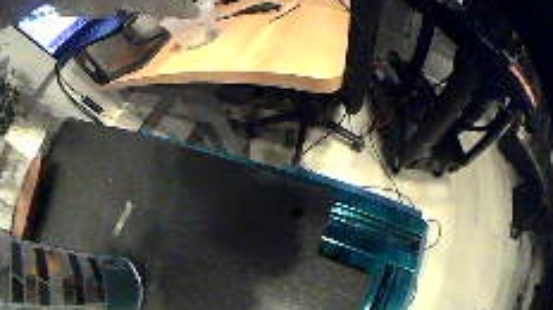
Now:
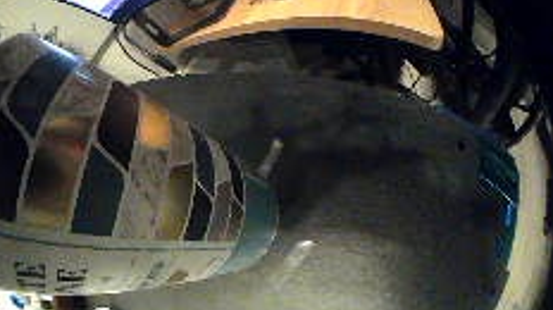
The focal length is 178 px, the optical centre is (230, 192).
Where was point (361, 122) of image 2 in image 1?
[187, 190]
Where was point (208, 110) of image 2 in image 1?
[98, 166]
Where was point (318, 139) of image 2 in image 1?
[152, 205]
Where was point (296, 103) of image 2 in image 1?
[148, 169]
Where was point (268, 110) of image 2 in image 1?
[129, 174]
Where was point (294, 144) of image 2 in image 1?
[137, 207]
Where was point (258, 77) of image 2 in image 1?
[133, 139]
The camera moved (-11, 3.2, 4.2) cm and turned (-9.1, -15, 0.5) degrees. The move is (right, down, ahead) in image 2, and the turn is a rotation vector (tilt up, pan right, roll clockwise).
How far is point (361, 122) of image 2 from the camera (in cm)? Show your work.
In image 1: (187, 190)
Lens distortion: too large to triangulate
Estimated depth ≈ 12.6 cm
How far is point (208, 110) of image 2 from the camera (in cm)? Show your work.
In image 1: (98, 166)
Lens distortion: too large to triangulate
Estimated depth ≈ 23.1 cm
